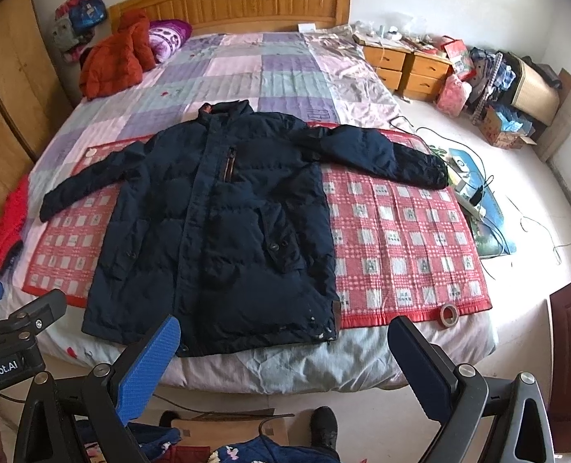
* **depth at the surface at column 277, row 214:** 534 millimetres
* **estimated depth of the surface at column 90, row 145:** 885 millimetres
* **the surface at column 151, row 91 distance from lens:** 1119 millimetres
* **the surface at column 275, row 358 / the surface at column 298, row 324 distance:** 86 millimetres
* **the surface at column 96, row 319 to the surface at column 203, row 432 dist:** 390 millimetres
